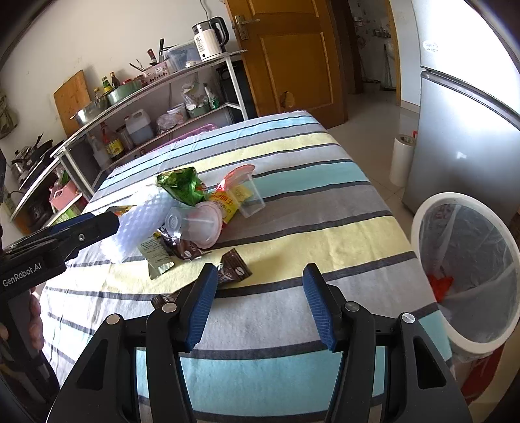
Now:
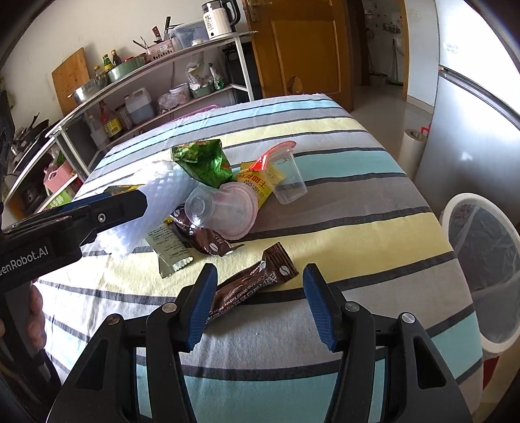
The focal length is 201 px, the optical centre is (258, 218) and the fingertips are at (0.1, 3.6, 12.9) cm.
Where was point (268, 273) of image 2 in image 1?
[224, 272]
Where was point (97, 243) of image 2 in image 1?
[101, 254]
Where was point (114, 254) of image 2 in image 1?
[113, 260]
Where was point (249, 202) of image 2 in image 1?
[216, 218]
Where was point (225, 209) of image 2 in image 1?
[198, 224]
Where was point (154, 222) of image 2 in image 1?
[144, 235]
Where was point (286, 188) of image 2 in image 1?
[249, 204]
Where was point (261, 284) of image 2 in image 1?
[218, 281]
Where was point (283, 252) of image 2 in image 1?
[238, 256]
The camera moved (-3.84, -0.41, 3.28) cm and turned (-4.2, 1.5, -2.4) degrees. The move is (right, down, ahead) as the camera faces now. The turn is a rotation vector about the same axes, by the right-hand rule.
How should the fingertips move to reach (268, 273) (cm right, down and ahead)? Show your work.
Match in image 1: (224, 272)
Lens distortion: small
Without the rotation = (224, 272) rotated by (4.2, -1.5, 2.4) degrees = (217, 255)
Shift in x = 217 - 268 = -51 px
Pixels from centre = 217 - 258 = -41 px
Depth = (focal length * move right - pixels from centre * move ahead) / shift = (201 * (-3.84) - (-41) * 3.28) / (-51) = (-771.84 - (-134.48)) / (-51) = -637.36 / (-51) = 12.5 cm
Right of the camera = (x - centre x) * depth / focal length = (268 - 258) * 12.5 / 201 = 0.6 cm
Down from the camera = (y - centre y) * depth / focal length = (273 - 218) * 12.5 / 201 = 3.4 cm
From the fingertips = (right, down, depth) - fingertips = (0.6, 3.4, 12.5) - (0.1, 3.6, 12.9) = (0.5, -0.2, -0.4) cm
Is that point where the fingertips would close? yes
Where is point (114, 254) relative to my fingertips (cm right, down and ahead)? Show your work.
Match in image 1: (113, 260)
Lens distortion: too large to triangulate
Estimated depth: about 12.2 cm
Right of the camera: about -11.0 cm
Down from the camera: about 2.7 cm
From the fingertips = (right, down, depth) - fingertips = (-11.0, 2.7, 12.2) - (0.1, 3.6, 12.9) = (-11.1, -0.9, -0.7) cm
Is that point where the fingertips would close? no
